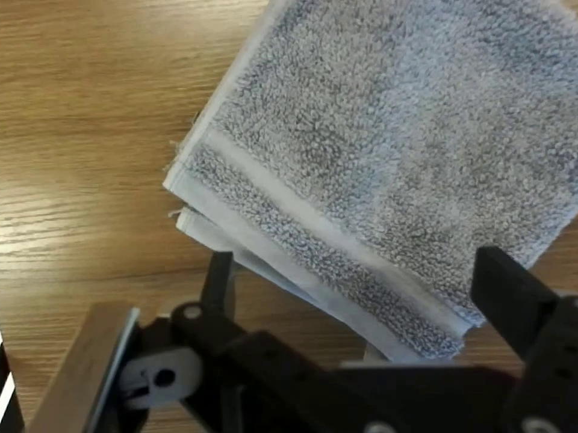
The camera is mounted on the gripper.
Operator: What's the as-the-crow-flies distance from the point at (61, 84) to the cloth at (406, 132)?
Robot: 18.5 cm
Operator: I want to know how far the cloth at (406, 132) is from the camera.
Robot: 22.3 cm
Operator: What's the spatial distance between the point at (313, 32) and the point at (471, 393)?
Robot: 18.3 cm
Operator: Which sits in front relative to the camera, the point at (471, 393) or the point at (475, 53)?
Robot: the point at (471, 393)
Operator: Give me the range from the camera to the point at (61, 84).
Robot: 23.8 cm
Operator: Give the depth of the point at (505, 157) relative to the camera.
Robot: 22.1 cm
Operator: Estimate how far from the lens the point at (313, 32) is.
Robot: 21.8 cm
